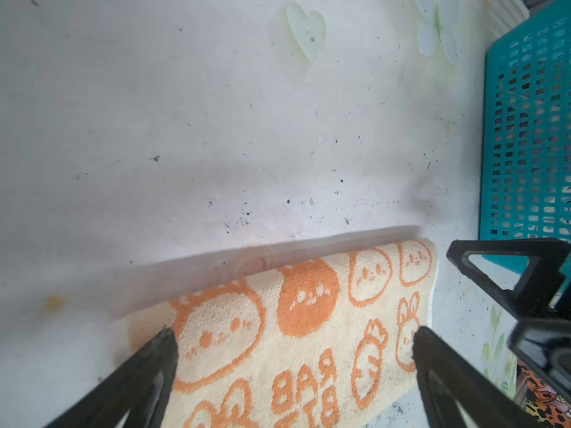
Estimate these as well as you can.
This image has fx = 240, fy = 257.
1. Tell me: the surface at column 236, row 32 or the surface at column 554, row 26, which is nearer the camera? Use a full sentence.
Looking at the surface at column 236, row 32 and the surface at column 554, row 26, the camera sits closer to the surface at column 236, row 32.
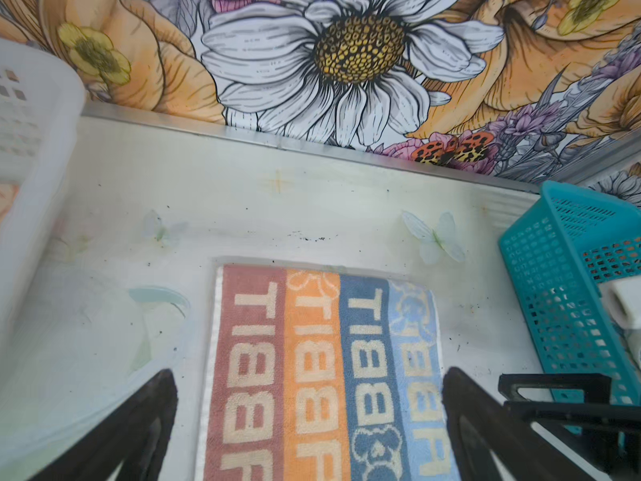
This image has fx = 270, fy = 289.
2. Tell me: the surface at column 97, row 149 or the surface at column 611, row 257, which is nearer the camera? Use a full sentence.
Looking at the surface at column 97, row 149 and the surface at column 611, row 257, the camera sits closer to the surface at column 97, row 149.
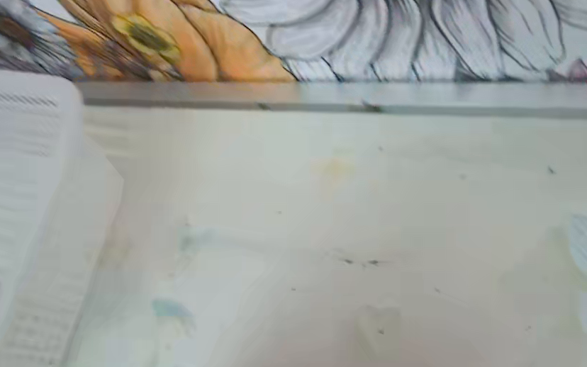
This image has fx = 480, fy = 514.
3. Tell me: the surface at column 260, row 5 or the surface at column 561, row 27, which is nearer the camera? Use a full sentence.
Looking at the surface at column 260, row 5 and the surface at column 561, row 27, the camera sits closer to the surface at column 561, row 27.
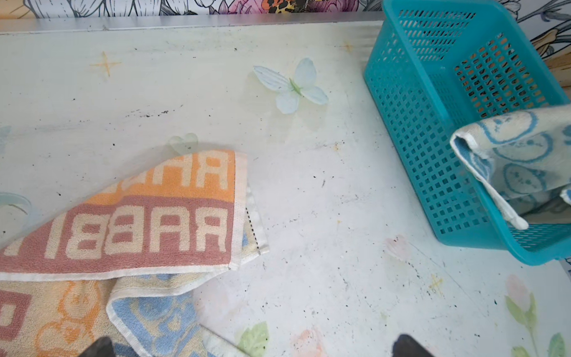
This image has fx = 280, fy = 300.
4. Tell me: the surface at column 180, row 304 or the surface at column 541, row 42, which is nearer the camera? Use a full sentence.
Looking at the surface at column 180, row 304 and the surface at column 541, row 42, the camera sits closer to the surface at column 180, row 304.
